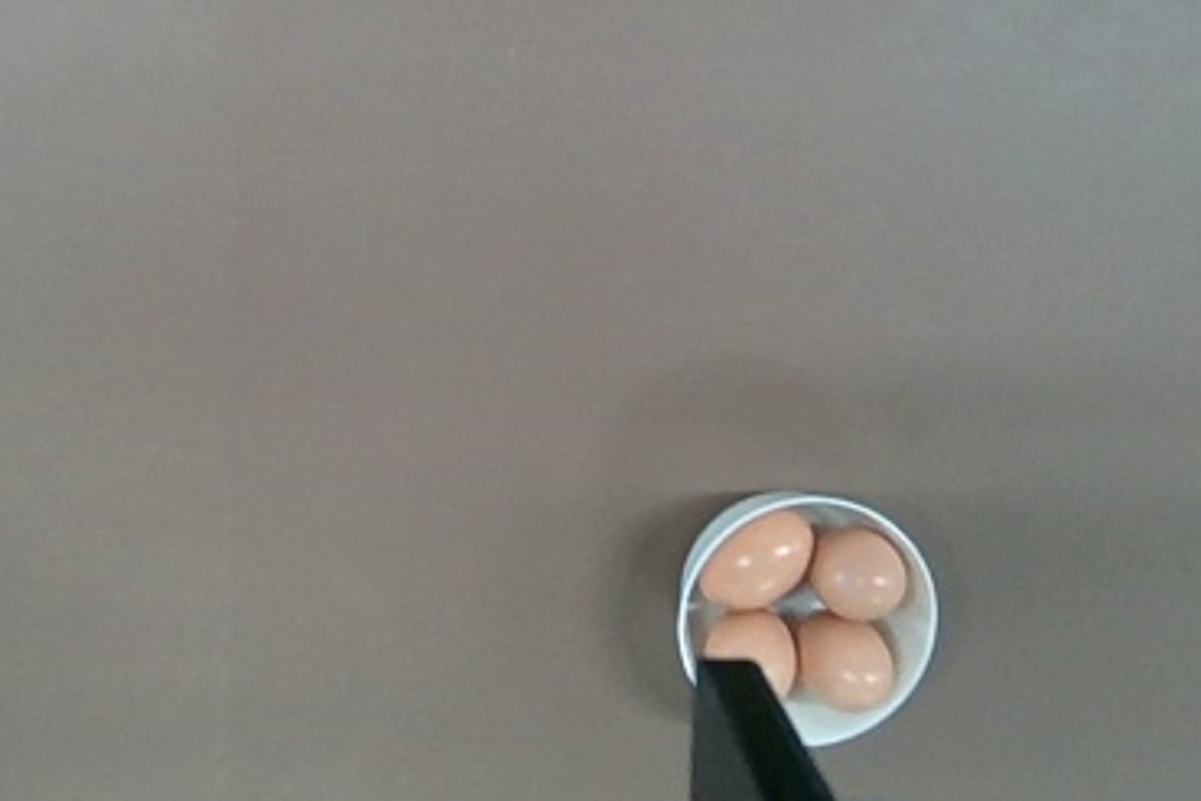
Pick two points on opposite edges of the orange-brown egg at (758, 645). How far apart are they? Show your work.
Physical size ≈ 4.0 cm
Edge pixels: (717, 623), (797, 666)
Size in pixels = √((797 - 717)² + (666 - 623)²) = 91 px
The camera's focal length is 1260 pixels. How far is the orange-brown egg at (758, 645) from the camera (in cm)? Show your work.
Distance from the camera = focal length · physical size / size in pixels = 1260 · 4.0 / 91 = 55.4 cm
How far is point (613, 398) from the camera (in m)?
0.606
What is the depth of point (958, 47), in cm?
59.1
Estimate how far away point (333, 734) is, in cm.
62.2
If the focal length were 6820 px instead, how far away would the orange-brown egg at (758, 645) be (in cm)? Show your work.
Distance from the camera = focal length · physical size / size in pixels = 6820 · 4.0 / 91 = 299.8 cm
